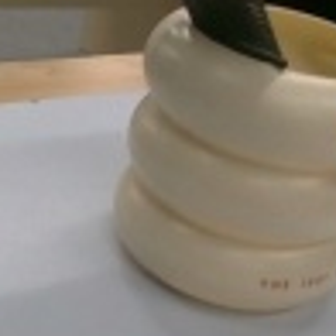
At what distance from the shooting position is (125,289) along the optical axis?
11.66 inches

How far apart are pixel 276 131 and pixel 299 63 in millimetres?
79

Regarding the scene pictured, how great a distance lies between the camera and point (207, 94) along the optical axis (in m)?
0.261

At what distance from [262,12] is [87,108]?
206 mm

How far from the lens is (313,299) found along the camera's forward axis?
1.047 ft

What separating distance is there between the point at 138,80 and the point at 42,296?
11.08 inches

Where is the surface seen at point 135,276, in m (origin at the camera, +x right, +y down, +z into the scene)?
(-0.014, 0.045, 0.307)

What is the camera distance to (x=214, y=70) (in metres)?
0.260

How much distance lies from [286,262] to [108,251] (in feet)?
0.255

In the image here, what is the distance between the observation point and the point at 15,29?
8.082 ft

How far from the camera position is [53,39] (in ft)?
8.051

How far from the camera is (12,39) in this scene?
2.384m

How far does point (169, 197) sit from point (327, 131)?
6.3 cm

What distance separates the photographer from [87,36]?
7.949ft

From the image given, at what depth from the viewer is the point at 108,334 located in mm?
271

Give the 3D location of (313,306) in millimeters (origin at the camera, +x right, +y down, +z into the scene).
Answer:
(61, 59, 316)

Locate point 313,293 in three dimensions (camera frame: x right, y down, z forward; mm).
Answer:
(58, 50, 299)
